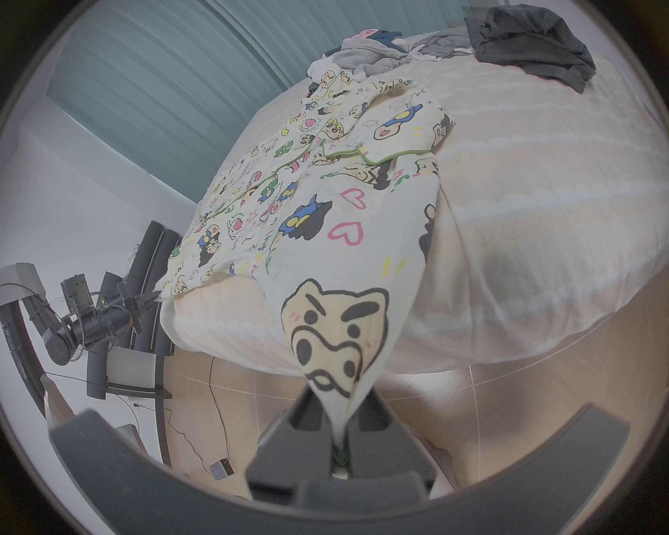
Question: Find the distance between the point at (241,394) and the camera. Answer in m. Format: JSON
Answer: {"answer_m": 0.685}

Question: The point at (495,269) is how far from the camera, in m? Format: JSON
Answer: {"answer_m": 0.098}

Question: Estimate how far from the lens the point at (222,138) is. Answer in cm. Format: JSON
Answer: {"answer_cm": 125.6}

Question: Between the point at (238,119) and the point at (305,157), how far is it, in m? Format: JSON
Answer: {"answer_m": 1.593}

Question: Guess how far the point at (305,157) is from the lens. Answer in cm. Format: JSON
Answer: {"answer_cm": 24.5}

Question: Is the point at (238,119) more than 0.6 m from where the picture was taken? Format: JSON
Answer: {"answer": true}

